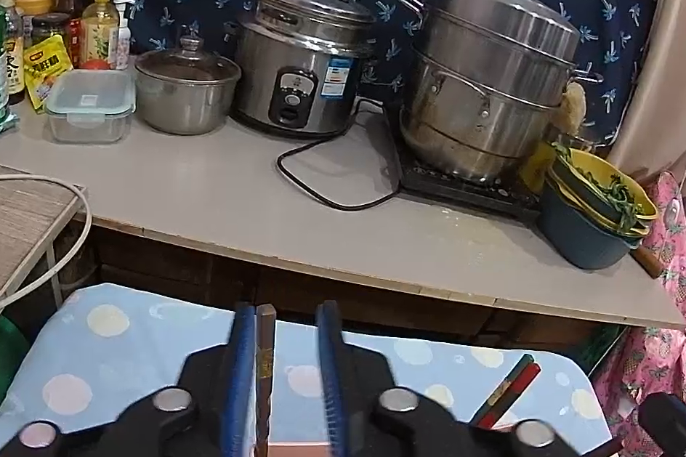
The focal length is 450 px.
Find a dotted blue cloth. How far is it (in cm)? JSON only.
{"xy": [116, 344], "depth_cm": 42.7}
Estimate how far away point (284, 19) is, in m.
0.71
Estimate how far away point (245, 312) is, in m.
0.12
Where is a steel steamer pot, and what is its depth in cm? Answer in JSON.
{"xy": [492, 52], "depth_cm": 60.6}
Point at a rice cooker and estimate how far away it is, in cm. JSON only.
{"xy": [306, 46], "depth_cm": 71.5}
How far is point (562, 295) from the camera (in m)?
0.59
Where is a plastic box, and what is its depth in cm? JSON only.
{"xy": [88, 104], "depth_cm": 63.9}
